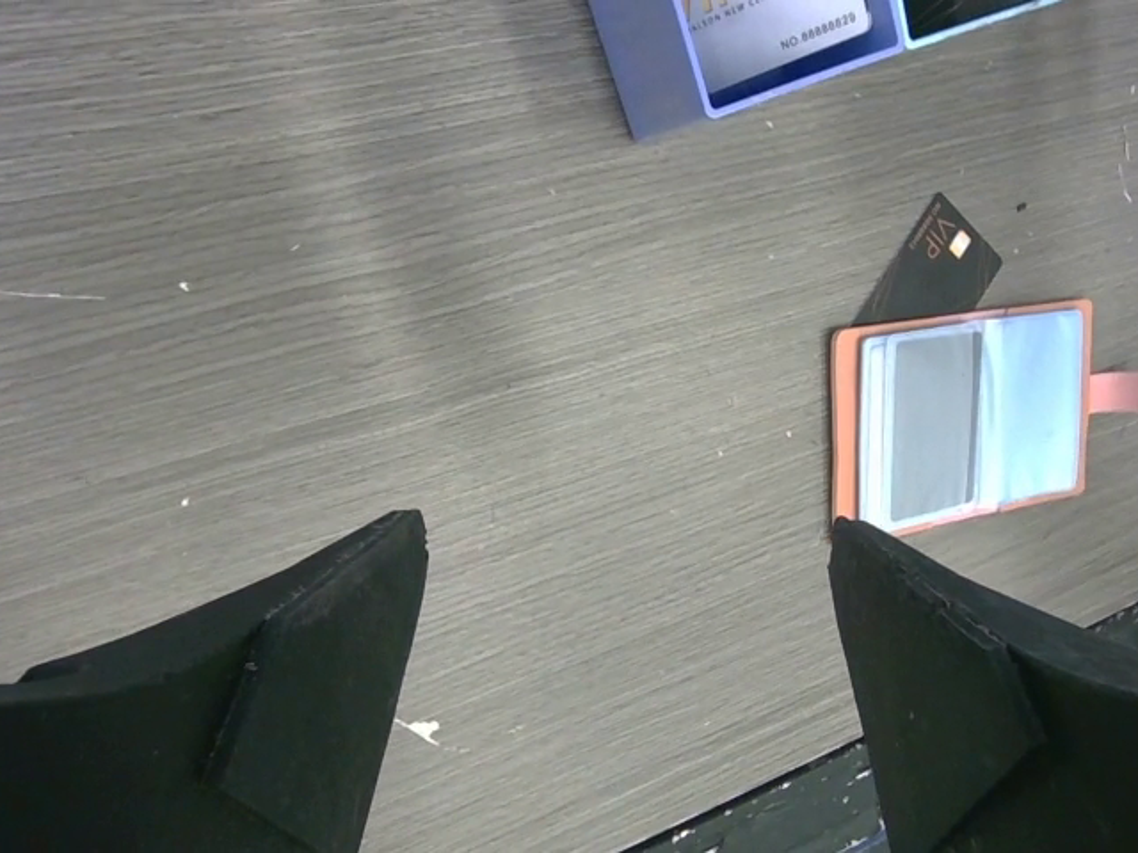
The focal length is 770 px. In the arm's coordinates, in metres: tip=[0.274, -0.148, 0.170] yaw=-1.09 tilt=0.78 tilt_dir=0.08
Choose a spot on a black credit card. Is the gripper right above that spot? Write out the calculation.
Black credit card: pixel (934, 283)
Spot straight below the gripper: (481, 413)
Gap right in the image ≈ 0.212 m
Gap up in the image ≈ 0.050 m
Image right, in the arm's axes = (cos(yaw), sin(yaw)) = (cos(-1.09), sin(-1.09)) = (0.462, -0.887)
Image up, in the arm's axes = (-sin(yaw), cos(yaw)) = (0.887, 0.462)
Move = gap right × image right + gap up × image up = 0.212 × (0.462, -0.887) + 0.050 × (0.887, 0.462) = (0.142, -0.165) m
Target = tip + move = (0.274, -0.148) + (0.142, -0.165) = (0.416, -0.313) m
Length of the move = √(0.142² + (-0.165)²) = 0.218 m
Lined up (within 0.02 m)? 0.218 ≥ 0.02, so no
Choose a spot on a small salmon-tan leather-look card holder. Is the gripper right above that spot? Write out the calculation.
Small salmon-tan leather-look card holder: pixel (969, 391)
Spot straight below the gripper: (481, 413)
Gap right in the image ≈ 0.233 m
Gap up in the image ≈ -0.001 m
Image right, in the arm's axes = (cos(yaw), sin(yaw)) = (cos(-1.09), sin(-1.09)) = (0.462, -0.887)
Image up, in the arm's axes = (-sin(yaw), cos(yaw)) = (0.887, 0.462)
Move = gap right × image right + gap up × image up = 0.233 × (0.462, -0.887) + (-0.001) × (0.887, 0.462) = (0.107, -0.207) m
Target = tip + move = (0.274, -0.148) + (0.107, -0.207) = (0.381, -0.355) m
Length of the move = √(0.107² + (-0.207)²) = 0.233 m
Lined up (within 0.02 m)? 0.233 ≥ 0.02, so no
